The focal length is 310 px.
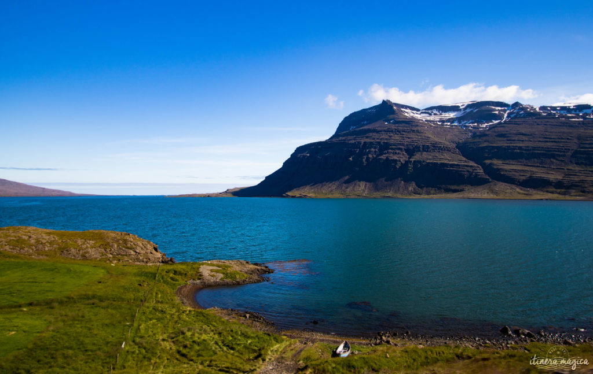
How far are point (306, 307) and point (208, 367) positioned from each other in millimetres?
19599

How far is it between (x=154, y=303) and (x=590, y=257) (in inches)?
3382

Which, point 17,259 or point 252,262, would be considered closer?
point 17,259

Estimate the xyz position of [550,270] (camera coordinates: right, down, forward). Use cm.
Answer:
(4666, 1543, 5659)

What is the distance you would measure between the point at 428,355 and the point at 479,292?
24929 mm

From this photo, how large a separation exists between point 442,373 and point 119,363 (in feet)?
80.2

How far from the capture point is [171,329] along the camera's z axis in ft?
97.1

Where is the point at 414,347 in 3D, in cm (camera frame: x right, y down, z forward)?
(1083, 1474, 2830)

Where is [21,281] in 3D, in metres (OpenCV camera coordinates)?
(-32.76, 11.32, 36.72)

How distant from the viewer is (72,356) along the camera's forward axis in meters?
22.4

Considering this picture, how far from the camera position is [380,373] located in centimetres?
2427

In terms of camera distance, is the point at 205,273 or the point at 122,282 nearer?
the point at 122,282

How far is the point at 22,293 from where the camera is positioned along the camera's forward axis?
108ft

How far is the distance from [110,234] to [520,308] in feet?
234

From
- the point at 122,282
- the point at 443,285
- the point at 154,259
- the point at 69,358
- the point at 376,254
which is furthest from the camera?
the point at 376,254

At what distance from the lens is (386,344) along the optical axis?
99.8 ft

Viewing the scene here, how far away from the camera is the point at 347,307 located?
41.1 m

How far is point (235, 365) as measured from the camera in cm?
2420

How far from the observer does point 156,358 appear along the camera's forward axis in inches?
943

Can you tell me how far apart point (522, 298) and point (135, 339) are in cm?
4842

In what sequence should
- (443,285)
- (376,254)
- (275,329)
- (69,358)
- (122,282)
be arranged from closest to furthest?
1. (69,358)
2. (275,329)
3. (122,282)
4. (443,285)
5. (376,254)

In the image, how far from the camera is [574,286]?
158 ft

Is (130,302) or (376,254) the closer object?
(130,302)
